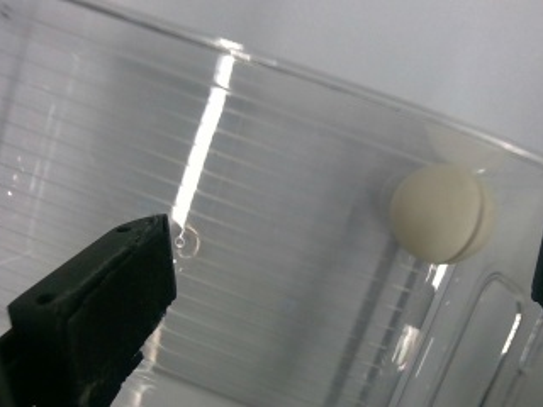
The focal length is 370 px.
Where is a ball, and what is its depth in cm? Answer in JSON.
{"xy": [440, 211], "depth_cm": 13.5}
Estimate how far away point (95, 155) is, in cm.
18.3
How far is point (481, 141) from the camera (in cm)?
17.4
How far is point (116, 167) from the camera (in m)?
0.18
